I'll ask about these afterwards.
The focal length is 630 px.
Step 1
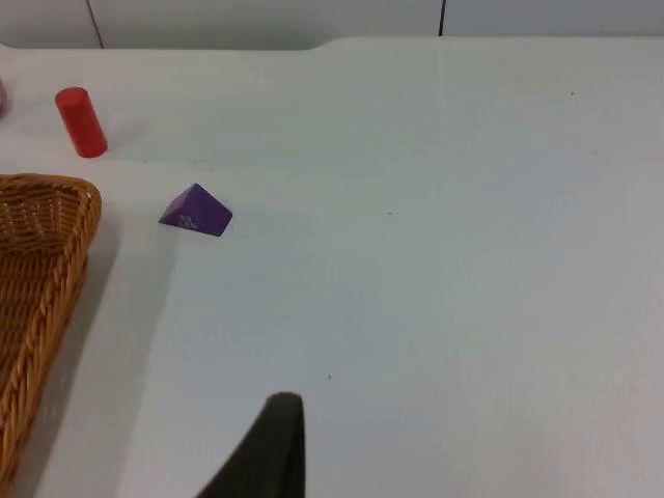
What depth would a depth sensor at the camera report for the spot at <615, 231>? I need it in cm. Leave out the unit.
52.4
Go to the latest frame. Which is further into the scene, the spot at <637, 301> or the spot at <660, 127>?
spot at <660, 127>
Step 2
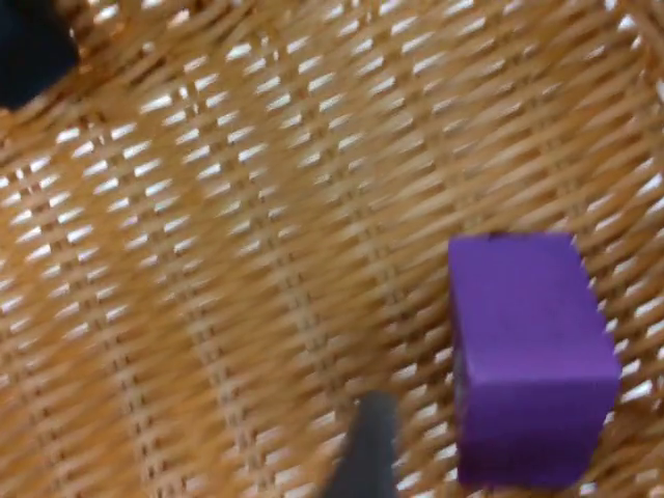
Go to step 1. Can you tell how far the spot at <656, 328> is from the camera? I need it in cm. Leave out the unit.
46.1
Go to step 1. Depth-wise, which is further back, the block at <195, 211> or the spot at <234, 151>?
spot at <234, 151>
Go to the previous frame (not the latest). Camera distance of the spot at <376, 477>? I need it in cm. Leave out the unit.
39.2
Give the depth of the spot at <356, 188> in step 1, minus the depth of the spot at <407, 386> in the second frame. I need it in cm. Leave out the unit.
41.2
